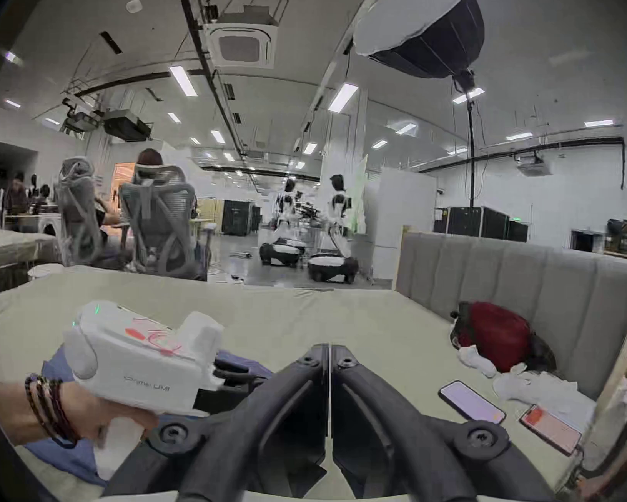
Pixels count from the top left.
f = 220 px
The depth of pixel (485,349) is 43.3 centimeters.
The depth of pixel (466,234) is 339.4 centimeters.
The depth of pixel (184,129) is 617.4 centimeters.
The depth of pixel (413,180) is 295.5 centimeters.
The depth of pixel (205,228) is 137.3 centimeters.
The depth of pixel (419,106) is 543.0 centimeters.
